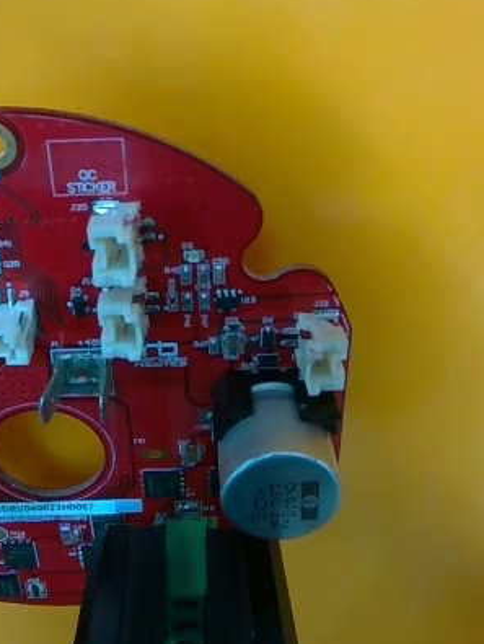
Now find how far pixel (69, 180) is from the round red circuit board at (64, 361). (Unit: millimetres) 28
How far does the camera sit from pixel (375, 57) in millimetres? 89
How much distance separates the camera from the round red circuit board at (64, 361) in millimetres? 94
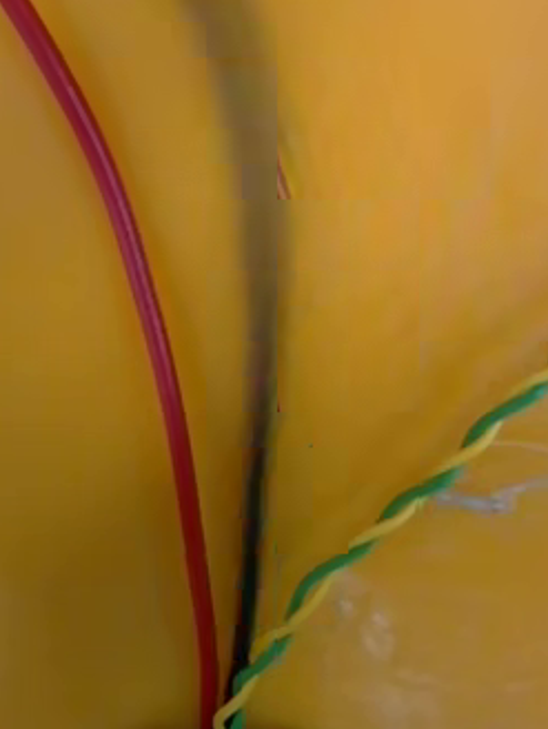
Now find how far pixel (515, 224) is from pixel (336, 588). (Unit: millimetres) 42
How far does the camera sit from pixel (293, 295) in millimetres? 80
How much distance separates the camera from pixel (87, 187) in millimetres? 74
